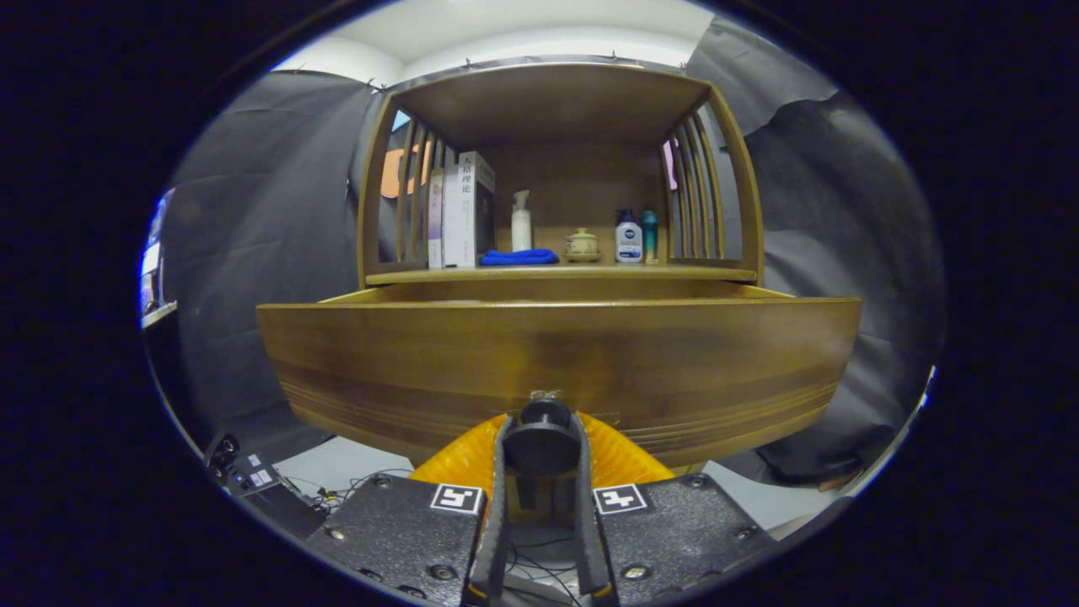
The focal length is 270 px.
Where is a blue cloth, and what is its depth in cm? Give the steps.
Location: (537, 255)
Edge pixels: (481, 258), (556, 256)
Apparent size = √((556 − 481)² + (258 − 256)²) = 75 px
True size ≈ 14.2 cm
Depth = focal length × true size / apparent size = 270 × 14.2 / 75 = 51.1 cm
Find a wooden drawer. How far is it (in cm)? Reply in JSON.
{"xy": [702, 361], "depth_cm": 12.9}
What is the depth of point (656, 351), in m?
0.13
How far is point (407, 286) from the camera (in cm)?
32.5
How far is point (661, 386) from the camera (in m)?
0.13
